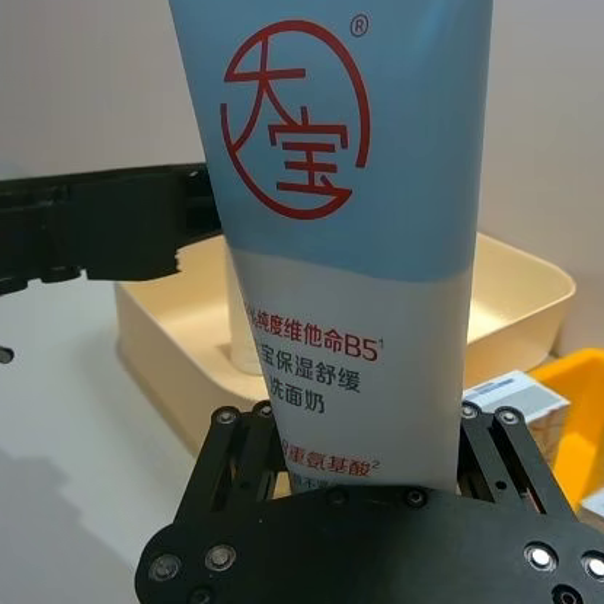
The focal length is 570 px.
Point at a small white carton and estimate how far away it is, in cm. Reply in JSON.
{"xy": [515, 389], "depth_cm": 29.4}
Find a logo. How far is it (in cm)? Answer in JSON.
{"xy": [302, 137], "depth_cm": 10.4}
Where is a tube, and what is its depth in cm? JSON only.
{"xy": [334, 22], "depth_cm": 9.4}
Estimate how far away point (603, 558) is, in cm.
11.1
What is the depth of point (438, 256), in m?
0.10
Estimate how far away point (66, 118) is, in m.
0.68
